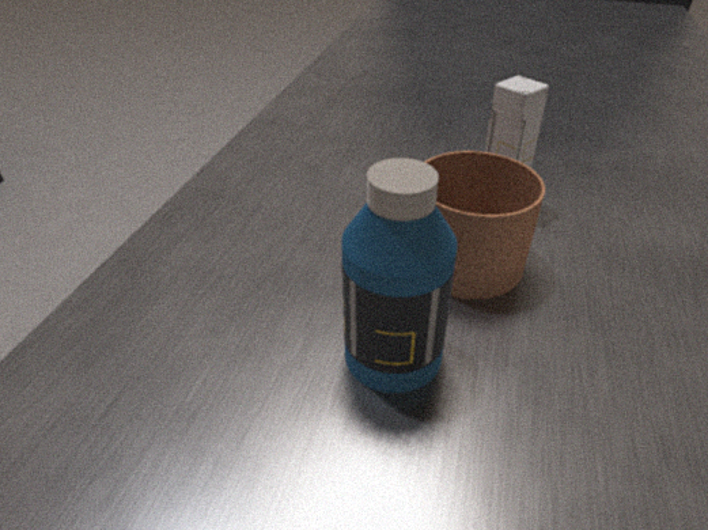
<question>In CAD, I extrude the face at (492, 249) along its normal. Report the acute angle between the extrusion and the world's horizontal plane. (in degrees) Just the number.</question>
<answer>1</answer>
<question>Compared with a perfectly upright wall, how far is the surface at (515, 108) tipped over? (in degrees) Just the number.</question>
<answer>0</answer>
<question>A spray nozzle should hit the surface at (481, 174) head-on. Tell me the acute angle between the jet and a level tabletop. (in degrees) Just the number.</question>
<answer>1</answer>
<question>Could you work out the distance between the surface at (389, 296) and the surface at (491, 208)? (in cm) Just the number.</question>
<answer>16.4</answer>
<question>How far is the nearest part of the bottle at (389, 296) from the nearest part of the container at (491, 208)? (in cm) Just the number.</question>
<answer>3.1</answer>
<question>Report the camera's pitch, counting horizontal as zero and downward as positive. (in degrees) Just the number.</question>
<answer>39</answer>
